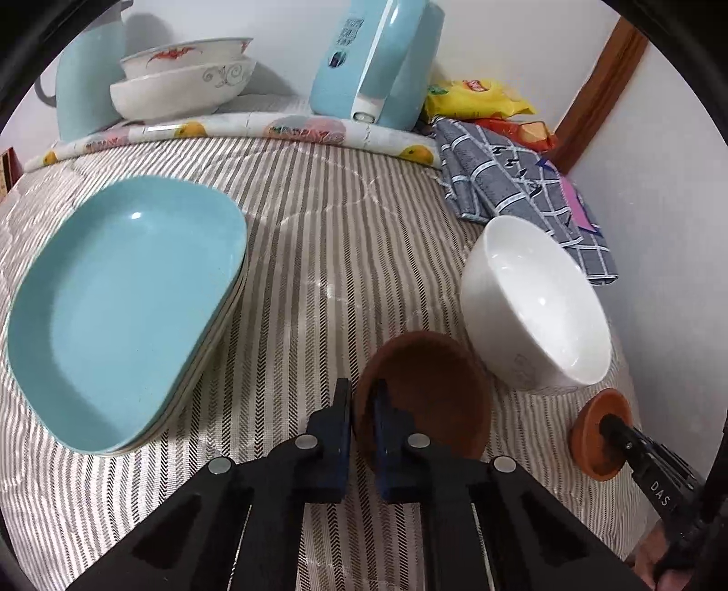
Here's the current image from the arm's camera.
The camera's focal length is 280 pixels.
Depth-wise, of the surface at (579, 219) and the surface at (265, 243), the nearer is the surface at (265, 243).
Comparing how far the surface at (594, 340) and the surface at (357, 551) are from the camera, the farther is the surface at (594, 340).
As the crow flies, the surface at (579, 219) to the surface at (210, 179) is 42.7 cm.
The vector from the surface at (265, 243) to the surface at (458, 245) has a length of 15.7 cm.
Measured from the camera, the surface at (458, 245) is 22.6 cm away.
From the camera's viewpoint, the closer of the surface at (218, 485) and the surface at (210, 179) is the surface at (218, 485).
The distance separating the surface at (357, 551) and the surface at (218, 485) is roughly 8.5 cm.
